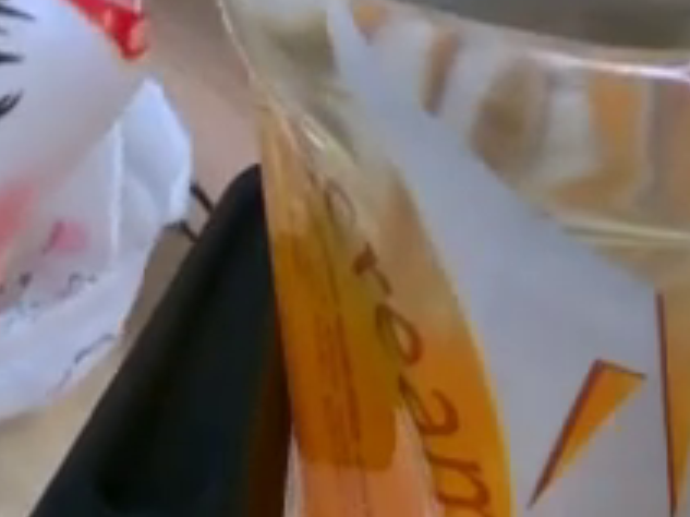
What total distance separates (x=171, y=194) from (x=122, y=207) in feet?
0.083

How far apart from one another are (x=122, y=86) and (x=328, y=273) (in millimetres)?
310

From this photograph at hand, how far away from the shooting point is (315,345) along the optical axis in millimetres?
89

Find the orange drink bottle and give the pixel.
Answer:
[622,263]

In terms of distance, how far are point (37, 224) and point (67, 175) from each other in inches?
1.11

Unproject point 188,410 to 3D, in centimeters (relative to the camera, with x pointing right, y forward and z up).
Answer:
(-1.3, 9.2, -1.3)

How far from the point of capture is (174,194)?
469 millimetres

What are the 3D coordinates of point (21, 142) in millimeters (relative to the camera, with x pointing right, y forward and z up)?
(-107, 372, 40)

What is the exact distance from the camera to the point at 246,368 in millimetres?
94

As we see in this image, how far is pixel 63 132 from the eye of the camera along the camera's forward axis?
0.376 meters

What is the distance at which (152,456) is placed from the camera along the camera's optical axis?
3.48 inches

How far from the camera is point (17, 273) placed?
419 mm

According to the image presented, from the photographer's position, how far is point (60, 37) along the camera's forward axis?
0.361 m

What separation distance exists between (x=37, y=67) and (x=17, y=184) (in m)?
0.045

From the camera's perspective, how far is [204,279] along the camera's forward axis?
0.104 m
